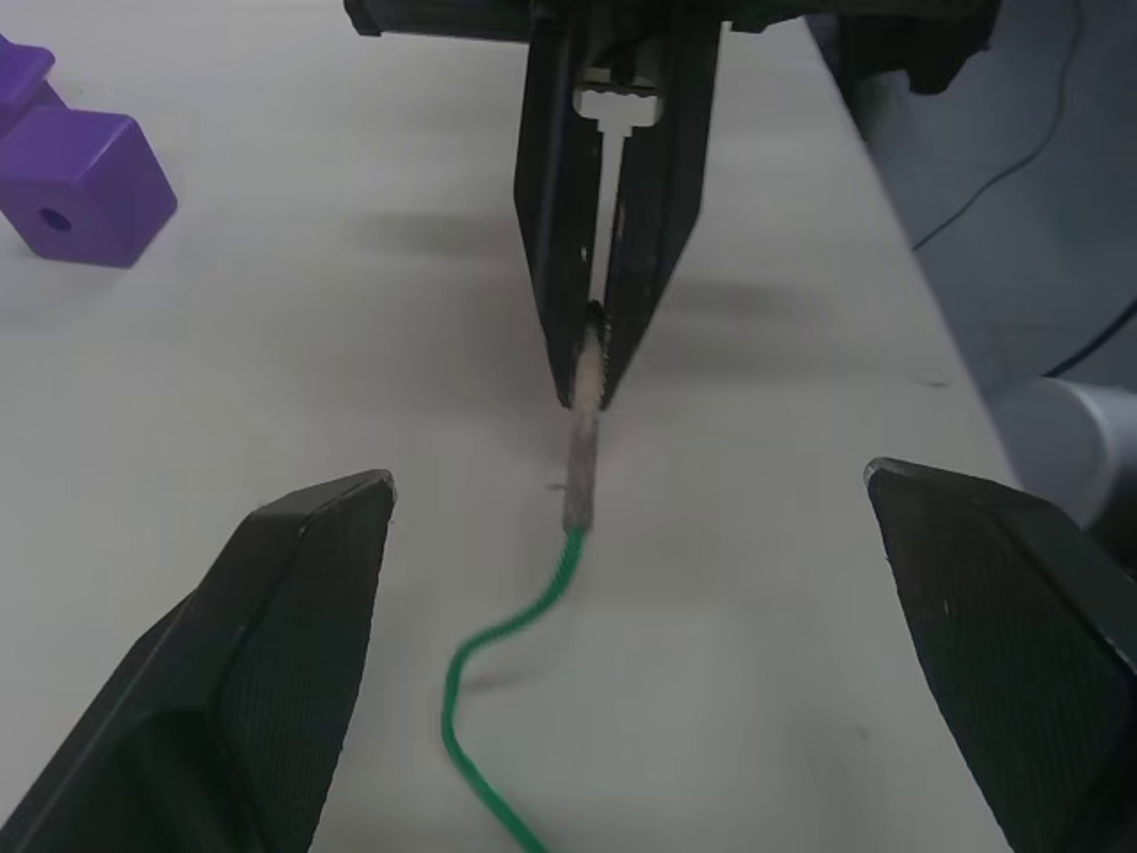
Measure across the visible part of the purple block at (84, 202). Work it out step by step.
Physical size: about 3.9 cm
Edge pixels: (78, 262), (95, 112)
Size in the image = sqrt((95 - 78)^2 + (262 - 112)^2) = 151 px
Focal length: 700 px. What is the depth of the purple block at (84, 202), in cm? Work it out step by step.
Depth = focal length * physical size / size in the image = 700 * 3.9 / 151 = 18.1 cm
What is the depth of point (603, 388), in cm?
12.6
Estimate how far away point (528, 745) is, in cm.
11.4
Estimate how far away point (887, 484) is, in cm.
9.4
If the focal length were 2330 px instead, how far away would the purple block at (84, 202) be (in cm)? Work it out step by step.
Depth = focal length * physical size / size in the image = 2330 * 3.9 / 151 = 60.2 cm
